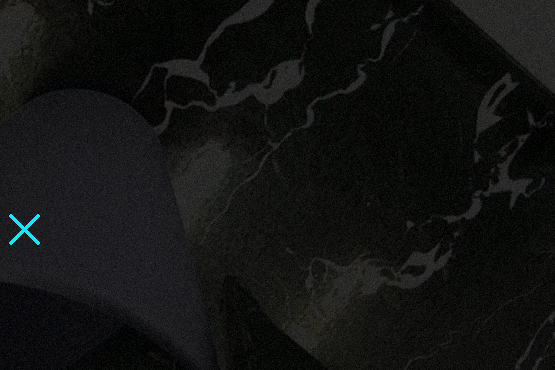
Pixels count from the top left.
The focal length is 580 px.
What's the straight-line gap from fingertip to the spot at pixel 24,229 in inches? 2.6 inches
